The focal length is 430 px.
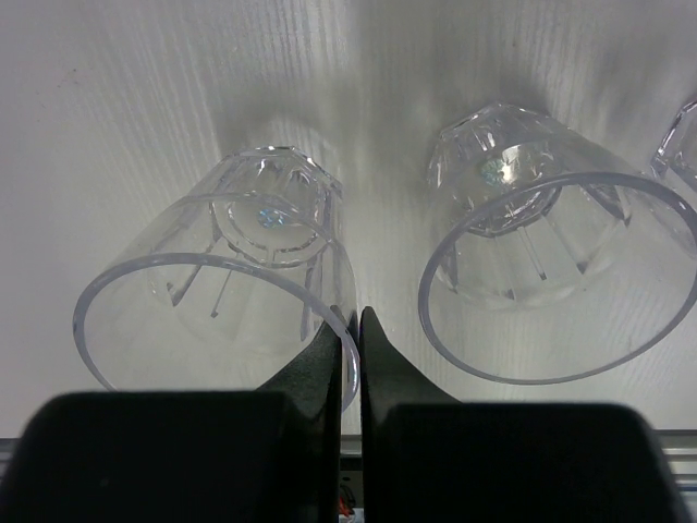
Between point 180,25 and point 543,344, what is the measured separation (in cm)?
26.1

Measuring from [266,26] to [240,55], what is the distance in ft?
0.053

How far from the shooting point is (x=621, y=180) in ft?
0.350

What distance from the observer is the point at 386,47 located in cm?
17.2

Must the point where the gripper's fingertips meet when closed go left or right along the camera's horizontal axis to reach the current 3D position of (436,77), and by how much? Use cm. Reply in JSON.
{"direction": "right", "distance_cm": 3.6}

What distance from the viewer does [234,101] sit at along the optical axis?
0.615 feet

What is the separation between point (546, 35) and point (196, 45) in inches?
5.54

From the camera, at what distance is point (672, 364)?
0.274 m

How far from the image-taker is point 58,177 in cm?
21.4

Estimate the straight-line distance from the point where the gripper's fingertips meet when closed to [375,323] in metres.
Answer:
0.023

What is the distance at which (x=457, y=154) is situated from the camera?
0.186 metres

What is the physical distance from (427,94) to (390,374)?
13.6 cm

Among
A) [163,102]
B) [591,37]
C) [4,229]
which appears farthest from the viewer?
[4,229]

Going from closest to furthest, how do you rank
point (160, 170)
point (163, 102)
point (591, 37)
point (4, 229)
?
point (591, 37), point (163, 102), point (160, 170), point (4, 229)

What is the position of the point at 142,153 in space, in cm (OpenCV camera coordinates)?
(-10.3, -5.3, 20.4)

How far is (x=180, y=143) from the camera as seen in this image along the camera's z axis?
20.0 cm

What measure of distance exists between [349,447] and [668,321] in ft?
0.892

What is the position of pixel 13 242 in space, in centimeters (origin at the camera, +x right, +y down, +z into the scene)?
(-19.5, -1.2, 24.1)

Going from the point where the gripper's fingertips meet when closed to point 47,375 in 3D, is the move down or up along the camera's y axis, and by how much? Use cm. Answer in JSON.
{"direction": "down", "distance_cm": 6.5}

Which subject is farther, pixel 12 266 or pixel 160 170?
pixel 12 266

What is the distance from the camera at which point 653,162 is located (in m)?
0.194

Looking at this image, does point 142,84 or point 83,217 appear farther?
point 83,217

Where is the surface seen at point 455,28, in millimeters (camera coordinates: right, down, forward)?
(40, -92, 166)

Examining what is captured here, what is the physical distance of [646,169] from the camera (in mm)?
196

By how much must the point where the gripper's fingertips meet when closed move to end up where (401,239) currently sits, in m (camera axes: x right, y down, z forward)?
(0.026, -0.031, 0.077)

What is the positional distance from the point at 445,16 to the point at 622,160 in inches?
3.72
